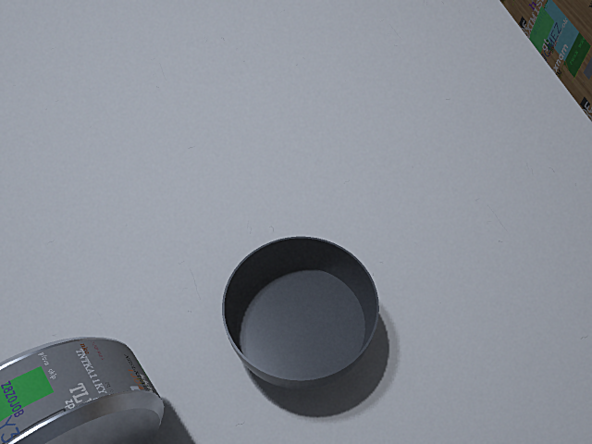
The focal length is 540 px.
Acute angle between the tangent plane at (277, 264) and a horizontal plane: 77 deg
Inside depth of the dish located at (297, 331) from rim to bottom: 2.5 cm
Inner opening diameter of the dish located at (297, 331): 7.1 cm
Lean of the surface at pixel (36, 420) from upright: 77 deg
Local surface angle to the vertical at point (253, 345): 90 deg
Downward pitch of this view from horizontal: 56 deg
